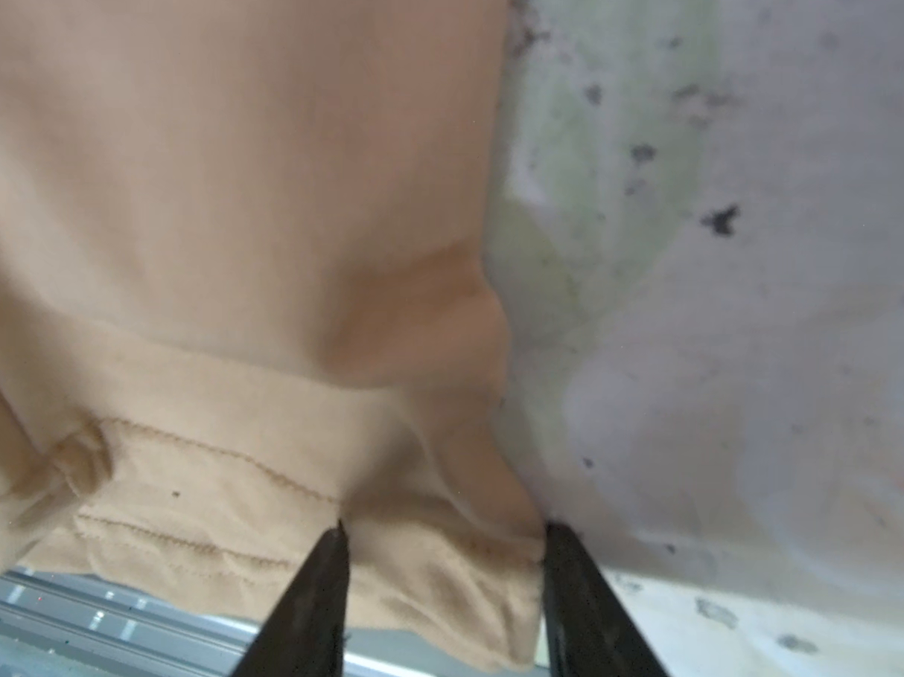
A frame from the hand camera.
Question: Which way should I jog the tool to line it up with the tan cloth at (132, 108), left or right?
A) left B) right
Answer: A

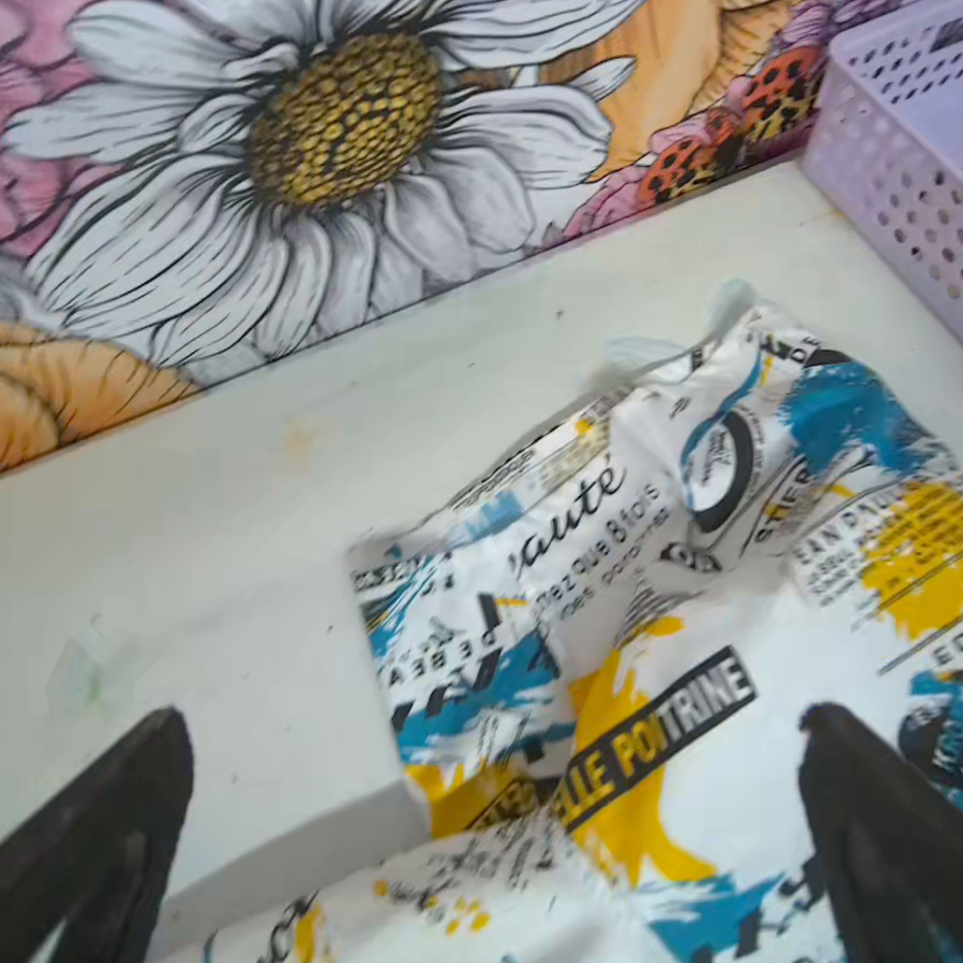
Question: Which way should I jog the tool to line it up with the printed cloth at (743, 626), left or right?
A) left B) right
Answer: B

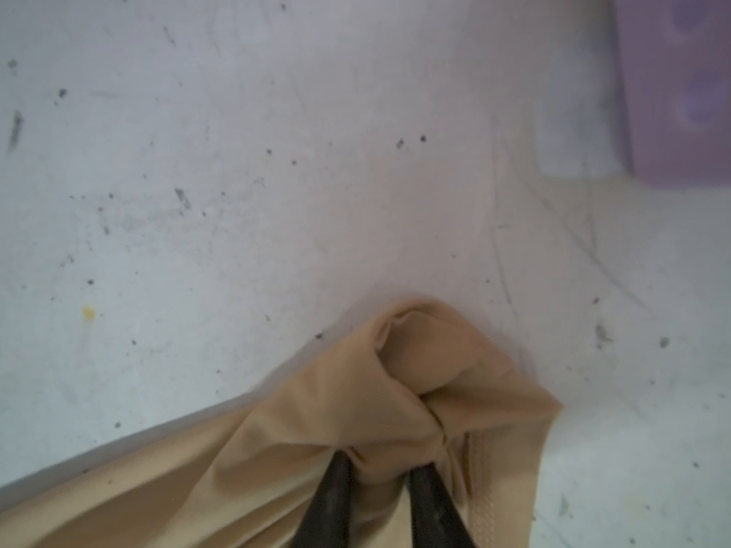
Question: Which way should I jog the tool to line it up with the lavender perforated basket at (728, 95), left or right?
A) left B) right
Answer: B

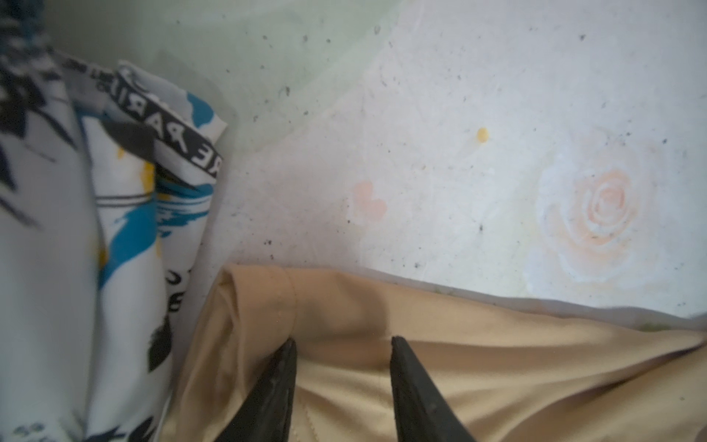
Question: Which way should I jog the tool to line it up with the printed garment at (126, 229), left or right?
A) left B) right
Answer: A

